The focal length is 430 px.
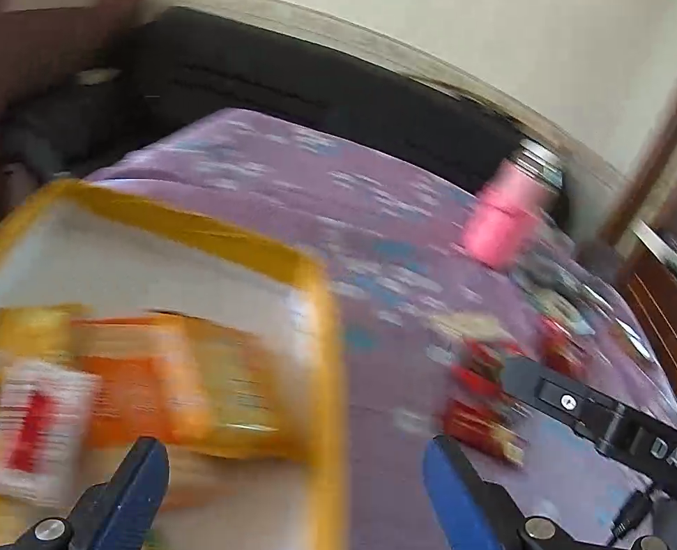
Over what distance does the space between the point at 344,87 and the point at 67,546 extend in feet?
4.555

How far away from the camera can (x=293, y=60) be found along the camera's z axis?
4.078 feet

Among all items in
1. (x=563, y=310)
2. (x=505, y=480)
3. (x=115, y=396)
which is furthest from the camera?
(x=563, y=310)

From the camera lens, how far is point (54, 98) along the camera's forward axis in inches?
36.46

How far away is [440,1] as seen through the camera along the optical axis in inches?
50.09

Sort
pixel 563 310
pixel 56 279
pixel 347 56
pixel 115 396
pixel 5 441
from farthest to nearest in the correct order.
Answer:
pixel 347 56 → pixel 563 310 → pixel 56 279 → pixel 115 396 → pixel 5 441

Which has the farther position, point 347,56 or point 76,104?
point 347,56

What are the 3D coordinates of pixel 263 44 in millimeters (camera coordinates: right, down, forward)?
(-219, -740, 1216)

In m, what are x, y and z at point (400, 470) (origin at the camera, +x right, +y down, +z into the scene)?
(0.036, 0.107, 0.220)

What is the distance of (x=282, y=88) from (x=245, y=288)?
1161 mm

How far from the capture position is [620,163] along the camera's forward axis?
148.7cm

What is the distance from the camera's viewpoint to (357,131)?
1.325 m

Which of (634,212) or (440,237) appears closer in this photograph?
(440,237)

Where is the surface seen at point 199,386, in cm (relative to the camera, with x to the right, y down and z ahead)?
(-5.9, 4.7, 17.2)

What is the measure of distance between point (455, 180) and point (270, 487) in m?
1.350

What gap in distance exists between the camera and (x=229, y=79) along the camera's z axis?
1238 millimetres

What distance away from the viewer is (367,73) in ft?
4.173

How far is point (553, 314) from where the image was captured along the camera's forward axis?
1.508 feet

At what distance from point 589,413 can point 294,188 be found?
0.378 meters

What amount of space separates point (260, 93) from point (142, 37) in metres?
0.457

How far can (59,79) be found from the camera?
0.976m

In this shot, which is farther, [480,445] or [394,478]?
[480,445]
